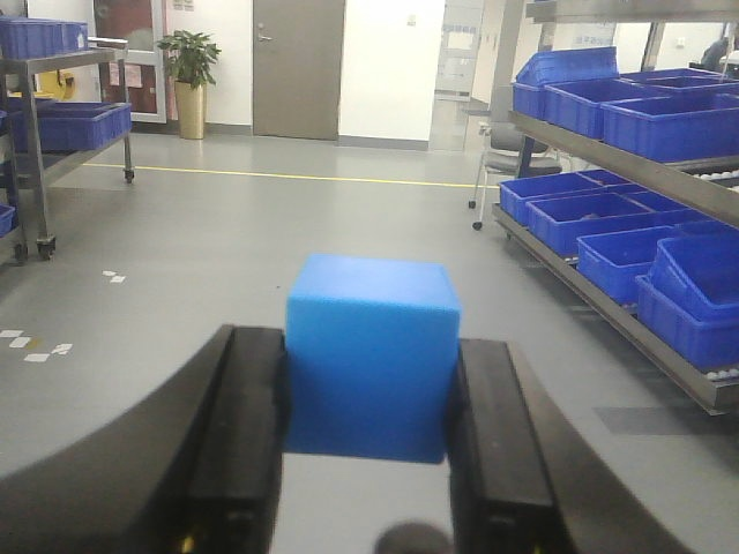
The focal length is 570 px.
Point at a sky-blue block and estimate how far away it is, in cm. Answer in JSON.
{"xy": [373, 323], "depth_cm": 10.3}
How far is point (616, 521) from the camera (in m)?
0.069
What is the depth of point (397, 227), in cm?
341.7
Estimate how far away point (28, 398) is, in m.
1.706
